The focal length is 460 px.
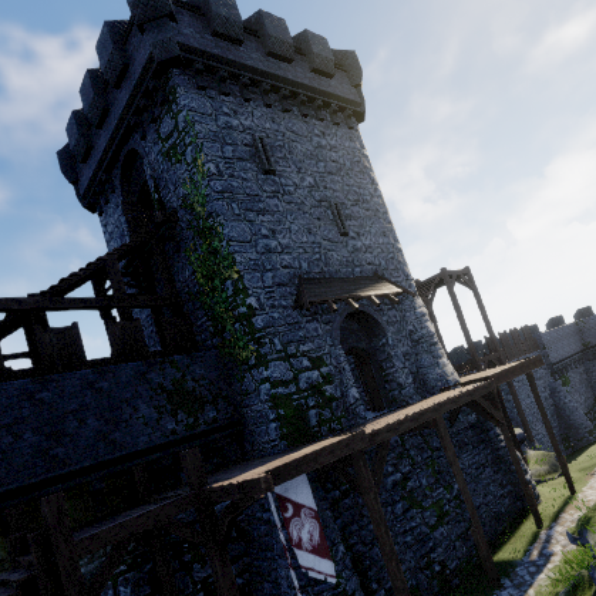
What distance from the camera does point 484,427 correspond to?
1904 cm

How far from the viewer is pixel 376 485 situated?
11.7 meters

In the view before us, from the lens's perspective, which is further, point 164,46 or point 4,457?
point 164,46

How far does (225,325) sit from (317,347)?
332 centimetres

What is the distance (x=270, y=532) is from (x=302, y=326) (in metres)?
6.78

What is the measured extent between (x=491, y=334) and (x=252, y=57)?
69.1ft

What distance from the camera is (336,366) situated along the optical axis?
53.6 ft

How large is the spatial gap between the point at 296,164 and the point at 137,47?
273 inches

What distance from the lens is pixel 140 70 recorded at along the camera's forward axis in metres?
17.8

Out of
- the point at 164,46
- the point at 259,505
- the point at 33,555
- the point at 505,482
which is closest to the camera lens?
the point at 33,555

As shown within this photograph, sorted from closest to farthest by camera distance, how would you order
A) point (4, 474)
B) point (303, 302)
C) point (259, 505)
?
1. point (4, 474)
2. point (259, 505)
3. point (303, 302)

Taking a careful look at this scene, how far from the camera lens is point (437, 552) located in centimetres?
1429

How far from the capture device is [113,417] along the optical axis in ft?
42.3

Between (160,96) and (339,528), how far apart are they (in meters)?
16.1

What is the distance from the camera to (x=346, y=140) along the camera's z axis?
22175mm

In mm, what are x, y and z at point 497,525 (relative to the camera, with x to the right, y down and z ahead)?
(7831, 8952, 16695)

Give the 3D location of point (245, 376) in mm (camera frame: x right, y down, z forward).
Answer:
(-1741, 2683, 15229)

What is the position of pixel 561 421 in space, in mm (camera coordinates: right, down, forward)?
(20002, 9434, 32771)

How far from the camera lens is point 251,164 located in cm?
1760

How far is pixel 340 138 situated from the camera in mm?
21921

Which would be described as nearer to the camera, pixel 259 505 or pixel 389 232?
pixel 259 505

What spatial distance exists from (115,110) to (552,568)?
2298cm

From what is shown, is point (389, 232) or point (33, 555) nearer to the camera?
point (33, 555)
